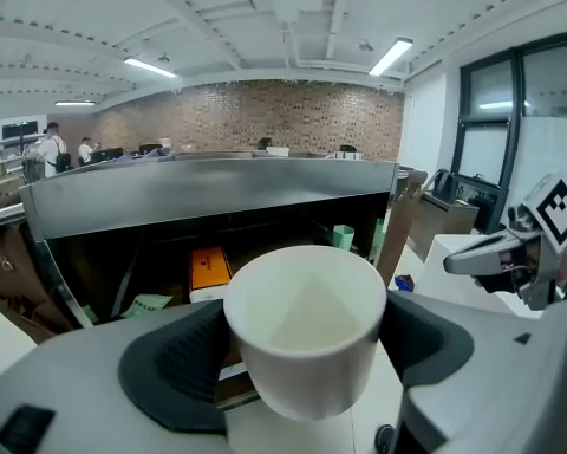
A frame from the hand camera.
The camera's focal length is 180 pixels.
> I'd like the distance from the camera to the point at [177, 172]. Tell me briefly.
The range from the camera to the point at [177, 172] is 20.6 centimeters.
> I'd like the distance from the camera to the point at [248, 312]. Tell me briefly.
The range from the camera to the point at [248, 312] is 8.1 centimeters.
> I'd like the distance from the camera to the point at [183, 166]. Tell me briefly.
The range from the camera to the point at [183, 166] is 20.6 centimeters.
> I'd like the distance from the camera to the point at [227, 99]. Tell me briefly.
The range from the camera to the point at [227, 99] is 303.9 centimeters.
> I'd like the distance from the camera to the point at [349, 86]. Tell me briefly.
The range from the camera to the point at [349, 86] is 279.1 centimeters.
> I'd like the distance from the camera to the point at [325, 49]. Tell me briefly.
The range from the camera to the point at [325, 49] is 202.1 centimeters.
